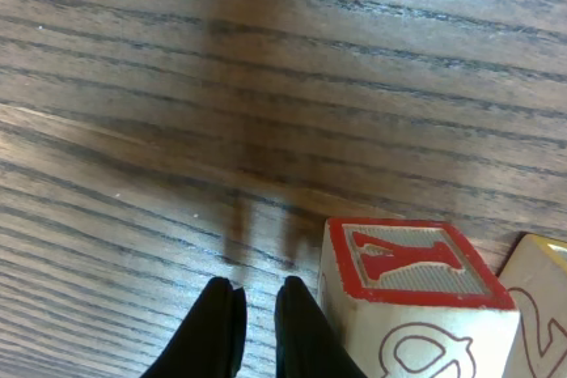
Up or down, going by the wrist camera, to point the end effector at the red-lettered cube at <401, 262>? up
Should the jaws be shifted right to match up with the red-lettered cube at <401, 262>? yes
